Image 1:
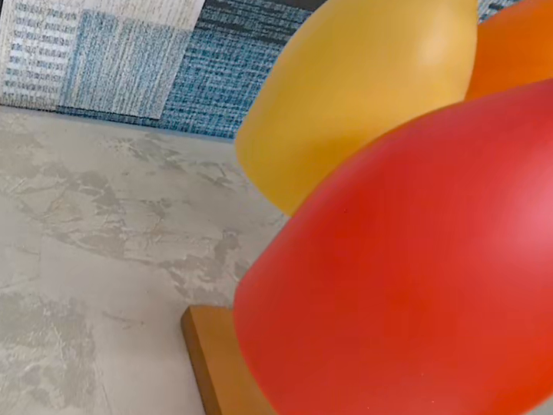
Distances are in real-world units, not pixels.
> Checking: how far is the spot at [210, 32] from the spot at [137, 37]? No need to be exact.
84 mm.
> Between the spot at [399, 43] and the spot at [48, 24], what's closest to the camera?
The spot at [399, 43].
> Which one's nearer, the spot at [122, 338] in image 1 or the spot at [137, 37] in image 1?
The spot at [122, 338] in image 1.
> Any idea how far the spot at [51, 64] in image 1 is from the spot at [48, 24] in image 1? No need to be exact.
44 mm.
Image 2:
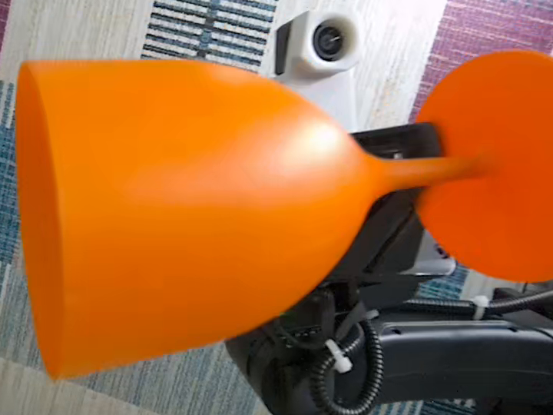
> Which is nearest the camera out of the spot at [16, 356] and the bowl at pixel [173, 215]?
The bowl at pixel [173, 215].
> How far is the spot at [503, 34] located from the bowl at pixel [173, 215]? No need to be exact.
757 mm.
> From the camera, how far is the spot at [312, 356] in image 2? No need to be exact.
365 mm.
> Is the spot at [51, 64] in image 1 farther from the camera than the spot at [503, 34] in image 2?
No.
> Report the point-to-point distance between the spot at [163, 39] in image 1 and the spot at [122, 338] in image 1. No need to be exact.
323 mm.
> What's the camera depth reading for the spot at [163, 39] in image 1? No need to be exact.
559 mm.
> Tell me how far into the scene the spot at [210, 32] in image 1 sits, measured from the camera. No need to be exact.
583 mm.
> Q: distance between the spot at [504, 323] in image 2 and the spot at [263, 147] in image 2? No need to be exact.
389 mm.
